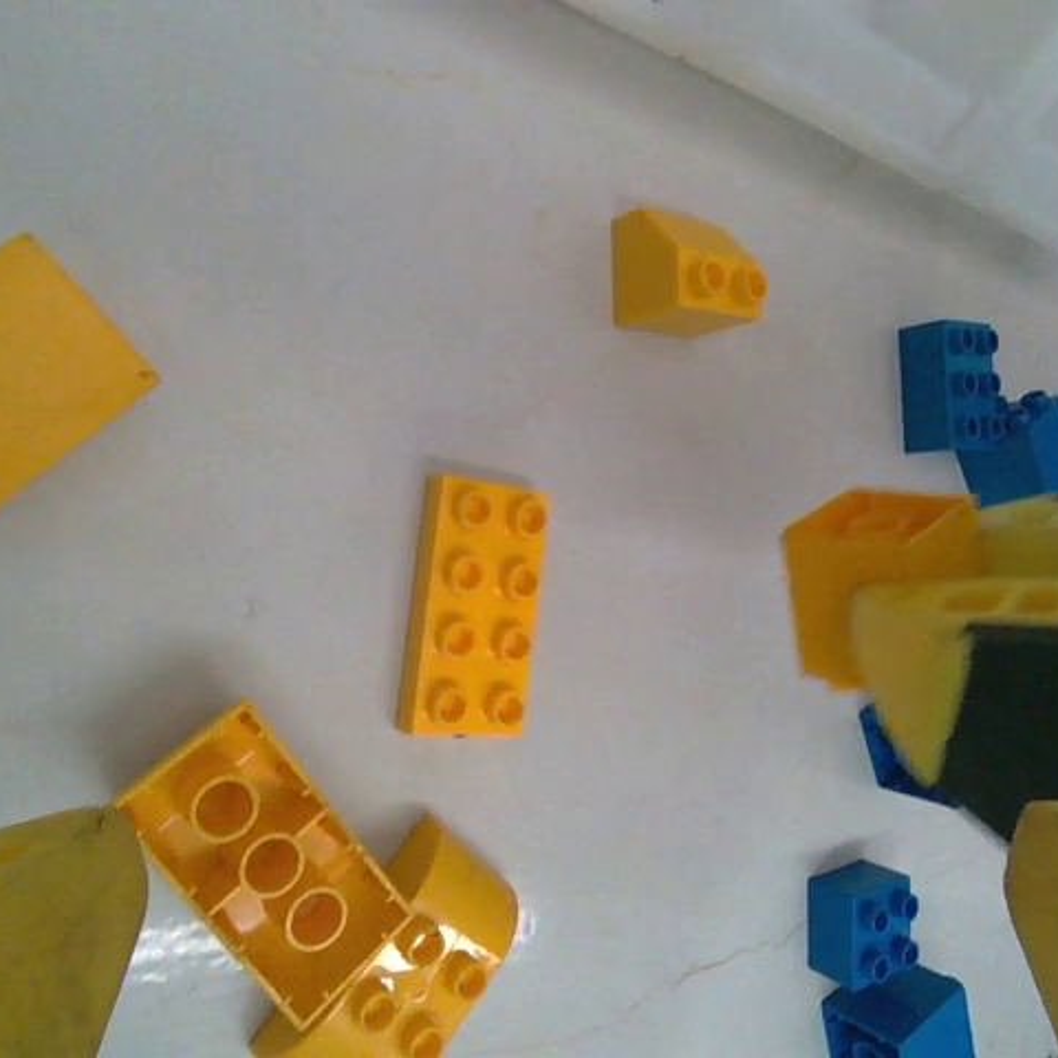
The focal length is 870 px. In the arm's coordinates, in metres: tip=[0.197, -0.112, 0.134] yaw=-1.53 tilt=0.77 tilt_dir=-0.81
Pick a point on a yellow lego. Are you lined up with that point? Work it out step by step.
Yellow lego: pixel (1, 369)
Spot straight below the gripper: (252, 699)
Error right in the picture ≈ -0.049 m
Error up in the picture ≈ 0.063 m
Picture right, in the arm's axes = (cos(yaw), sin(yaw)) = (cos(-1.53), sin(-1.53)) = (0.041, -0.999)
Picture up, in the arm's axes = (-sin(yaw), cos(yaw)) = (0.999, 0.041)
Move = error right × picture right + error up × picture up = -0.049 × (0.041, -0.999) + 0.063 × (0.999, 0.041) = (0.061, 0.052) m
Target = tip + move = (0.197, -0.112) + (0.061, 0.052) = (0.258, -0.060) m
Length of the move = √(0.061² + 0.052²) = 0.080 m
Lined up (within 0.02 m)? 0.080 ≥ 0.02, so no
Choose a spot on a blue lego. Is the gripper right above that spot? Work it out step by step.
Blue lego: pixel (862, 909)
Spot straight below the gripper: (252, 699)
Error right in the picture ≈ 0.192 m
Error up in the picture ≈ -0.088 m
Picture right, in the arm's axes = (cos(yaw), sin(yaw)) = (cos(-1.53), sin(-1.53)) = (0.041, -0.999)
Picture up, in the arm's axes = (-sin(yaw), cos(yaw)) = (0.999, 0.041)
Move = error right × picture right + error up × picture up = 0.192 × (0.041, -0.999) + (-0.088) × (0.999, 0.041) = (-0.080, -0.195) m
Target = tip + move = (0.197, -0.112) + (-0.080, -0.195) = (0.117, -0.307) m
Length of the move = √((-0.080)² + (-0.195)²) = 0.211 m
Lined up (within 0.02 m)? 0.211 ≥ 0.02, so no
